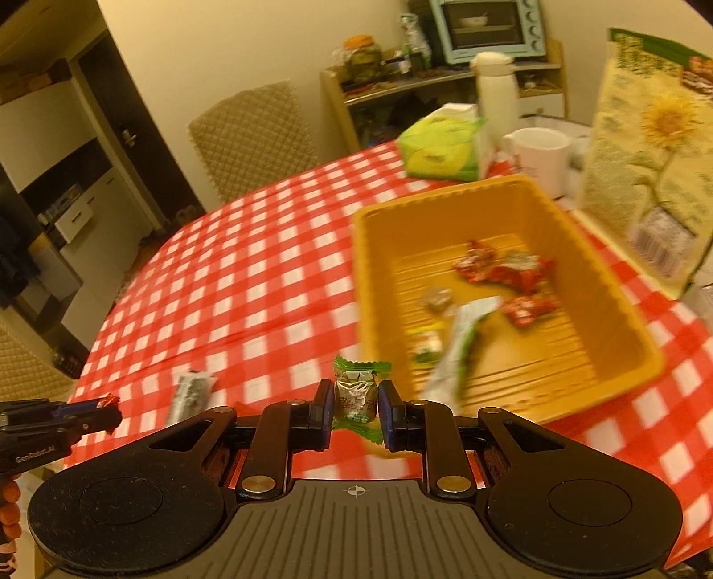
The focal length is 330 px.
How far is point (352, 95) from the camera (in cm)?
94.1
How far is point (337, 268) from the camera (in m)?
0.419
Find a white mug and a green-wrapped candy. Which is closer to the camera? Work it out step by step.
White mug: pixel (542, 154), depth: about 33.9 cm
Green-wrapped candy: pixel (357, 392), depth: about 12.6 cm
Depths: 12.6 < 33.9
Closer to the camera: green-wrapped candy
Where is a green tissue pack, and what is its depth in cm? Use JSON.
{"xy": [439, 149], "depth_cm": 45.1}
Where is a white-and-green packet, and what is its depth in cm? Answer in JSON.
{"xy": [459, 348], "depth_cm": 26.0}
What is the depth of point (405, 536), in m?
0.044
